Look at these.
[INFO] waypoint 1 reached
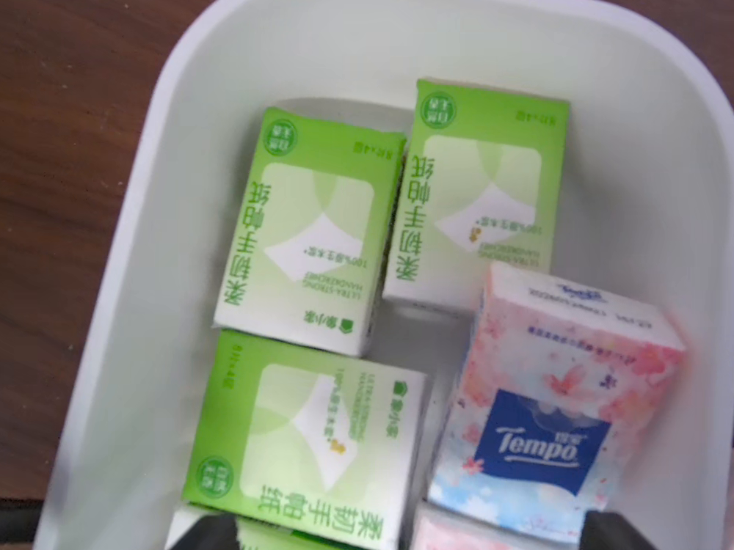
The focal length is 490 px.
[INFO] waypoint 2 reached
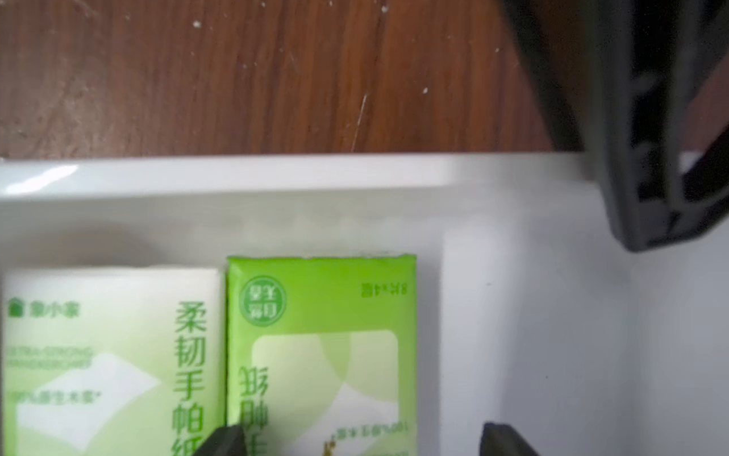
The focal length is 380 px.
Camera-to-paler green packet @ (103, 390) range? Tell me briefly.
3.2 inches or so.

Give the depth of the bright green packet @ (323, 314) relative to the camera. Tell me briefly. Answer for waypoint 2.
Roughly 3.7 inches from the viewpoint.

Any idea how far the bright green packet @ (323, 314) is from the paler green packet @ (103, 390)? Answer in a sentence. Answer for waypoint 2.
I'd say 2.0 inches.

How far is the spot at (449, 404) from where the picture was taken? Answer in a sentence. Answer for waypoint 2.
The depth is 5.6 inches.

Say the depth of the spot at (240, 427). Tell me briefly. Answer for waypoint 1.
About 6.4 inches.

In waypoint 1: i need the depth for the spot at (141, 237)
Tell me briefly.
Looks like 5.9 inches.

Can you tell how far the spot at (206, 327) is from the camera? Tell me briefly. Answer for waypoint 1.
About 7.1 inches from the camera.

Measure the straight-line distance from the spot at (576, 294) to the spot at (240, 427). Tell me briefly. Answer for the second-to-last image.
Around 4.4 inches.

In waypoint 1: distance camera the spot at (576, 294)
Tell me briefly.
Looks like 5.7 inches.

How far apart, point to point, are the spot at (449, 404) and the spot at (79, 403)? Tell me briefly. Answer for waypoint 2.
approx 4.6 inches

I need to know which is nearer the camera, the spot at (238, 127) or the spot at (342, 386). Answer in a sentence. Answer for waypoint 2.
The spot at (342, 386) is closer.

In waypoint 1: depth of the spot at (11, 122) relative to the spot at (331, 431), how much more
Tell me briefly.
2.5 inches.

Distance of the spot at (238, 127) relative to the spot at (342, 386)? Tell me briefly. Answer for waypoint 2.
Estimated: 3.3 inches.

